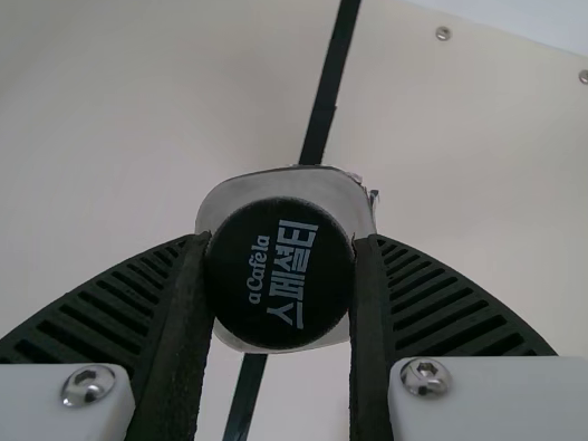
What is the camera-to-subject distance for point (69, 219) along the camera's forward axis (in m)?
0.358

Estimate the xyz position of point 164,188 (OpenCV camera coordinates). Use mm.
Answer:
(-106, -27, 364)

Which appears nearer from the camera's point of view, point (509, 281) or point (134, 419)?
point (134, 419)

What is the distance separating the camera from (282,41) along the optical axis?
1.252 feet

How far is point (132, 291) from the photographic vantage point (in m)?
0.095

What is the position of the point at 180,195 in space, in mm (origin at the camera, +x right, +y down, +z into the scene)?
(-93, -20, 364)

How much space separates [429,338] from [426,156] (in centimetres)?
31.9

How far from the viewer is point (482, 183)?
374mm

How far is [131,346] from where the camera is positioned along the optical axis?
0.080m

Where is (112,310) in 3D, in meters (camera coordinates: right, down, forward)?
(-0.036, 0.018, 0.089)

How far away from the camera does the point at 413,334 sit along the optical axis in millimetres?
80

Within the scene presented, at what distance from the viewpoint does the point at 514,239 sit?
1.214ft

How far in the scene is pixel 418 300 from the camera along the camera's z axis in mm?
91

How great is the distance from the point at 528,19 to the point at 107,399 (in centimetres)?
43.2

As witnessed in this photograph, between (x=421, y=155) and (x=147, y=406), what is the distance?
34.5 centimetres

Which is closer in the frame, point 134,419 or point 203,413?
point 134,419

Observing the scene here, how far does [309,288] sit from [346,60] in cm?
31.9

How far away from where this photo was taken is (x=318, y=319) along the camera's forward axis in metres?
0.108

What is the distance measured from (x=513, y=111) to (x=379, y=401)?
0.387m

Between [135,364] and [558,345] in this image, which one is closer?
[135,364]

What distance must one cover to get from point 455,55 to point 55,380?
0.407m
